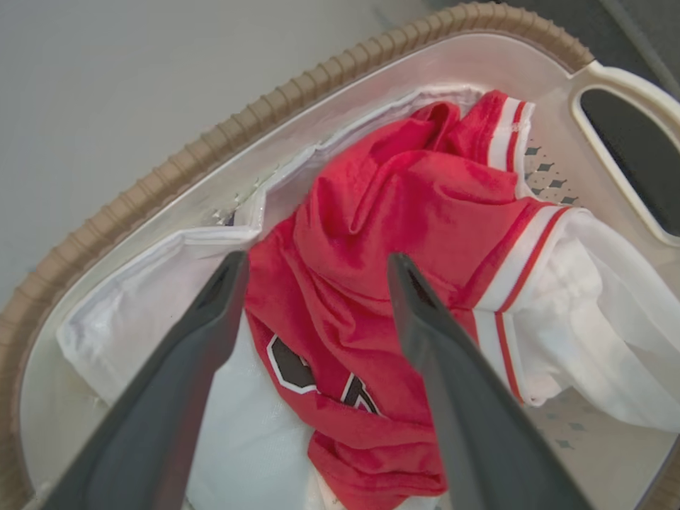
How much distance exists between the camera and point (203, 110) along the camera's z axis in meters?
0.253

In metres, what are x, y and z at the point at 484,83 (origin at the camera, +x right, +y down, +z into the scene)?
(0.078, -0.093, 0.198)

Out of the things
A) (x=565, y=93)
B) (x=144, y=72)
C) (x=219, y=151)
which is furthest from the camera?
(x=144, y=72)

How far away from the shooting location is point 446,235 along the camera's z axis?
0.520 ft

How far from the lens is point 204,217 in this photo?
0.156 metres

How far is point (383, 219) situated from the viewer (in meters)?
0.158

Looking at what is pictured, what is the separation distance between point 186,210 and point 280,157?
5.3cm

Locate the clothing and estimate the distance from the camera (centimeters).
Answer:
(407, 213), 16.1 centimeters

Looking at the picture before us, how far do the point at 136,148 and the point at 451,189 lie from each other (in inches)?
8.29

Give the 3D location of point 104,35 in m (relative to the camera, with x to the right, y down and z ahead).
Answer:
(-0.168, -0.159, 0.235)

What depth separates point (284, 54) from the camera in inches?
10.94

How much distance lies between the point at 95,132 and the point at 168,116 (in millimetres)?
51

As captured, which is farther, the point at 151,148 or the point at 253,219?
the point at 151,148

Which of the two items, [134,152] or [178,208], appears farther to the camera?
[134,152]

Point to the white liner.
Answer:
(152, 297)

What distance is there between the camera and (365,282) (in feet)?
0.495

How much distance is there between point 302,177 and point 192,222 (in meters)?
0.059

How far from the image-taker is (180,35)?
25.4 centimetres

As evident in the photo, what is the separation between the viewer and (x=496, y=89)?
0.181 metres
